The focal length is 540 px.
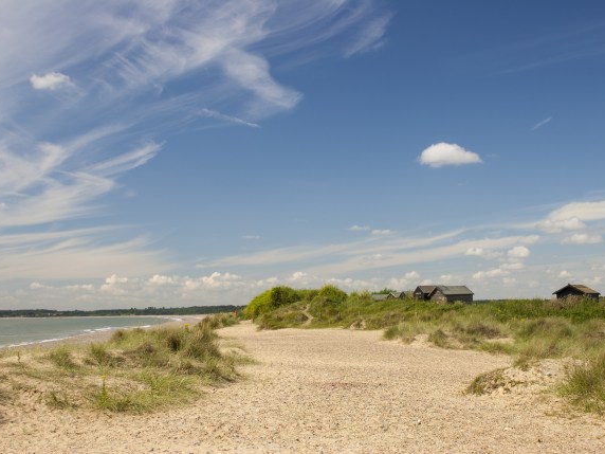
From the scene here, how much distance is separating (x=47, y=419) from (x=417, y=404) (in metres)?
5.85

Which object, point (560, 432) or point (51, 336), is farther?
point (51, 336)

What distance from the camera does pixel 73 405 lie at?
8.50 meters

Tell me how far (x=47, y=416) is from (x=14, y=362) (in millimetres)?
2531

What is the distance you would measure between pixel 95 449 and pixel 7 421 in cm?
194

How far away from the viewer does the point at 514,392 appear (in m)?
9.82

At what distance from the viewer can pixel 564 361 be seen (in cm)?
1070

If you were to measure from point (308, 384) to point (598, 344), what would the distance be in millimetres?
9624

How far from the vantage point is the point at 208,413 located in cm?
866

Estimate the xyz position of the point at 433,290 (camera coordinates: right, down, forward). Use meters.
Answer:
(12.45, 6.08, 51.23)

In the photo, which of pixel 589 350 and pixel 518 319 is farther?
pixel 518 319

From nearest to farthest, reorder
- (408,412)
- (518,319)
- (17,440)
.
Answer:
(17,440) < (408,412) < (518,319)

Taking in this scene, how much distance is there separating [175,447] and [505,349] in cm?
1448

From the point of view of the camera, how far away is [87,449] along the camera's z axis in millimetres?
6772

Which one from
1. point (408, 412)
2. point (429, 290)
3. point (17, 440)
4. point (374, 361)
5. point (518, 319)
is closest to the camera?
point (17, 440)

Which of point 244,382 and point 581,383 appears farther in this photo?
point 244,382

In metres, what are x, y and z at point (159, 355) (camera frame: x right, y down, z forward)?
(-3.23, 2.90, 12.30)

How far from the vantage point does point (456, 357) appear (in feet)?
56.2

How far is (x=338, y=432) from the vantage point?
7.55m

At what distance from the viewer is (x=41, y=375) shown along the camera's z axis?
9.52 m

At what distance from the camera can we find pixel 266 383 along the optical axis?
37.3 feet

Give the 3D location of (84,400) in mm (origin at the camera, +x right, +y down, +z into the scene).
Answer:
(-3473, 2766, 8700)

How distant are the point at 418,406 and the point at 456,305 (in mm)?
25771
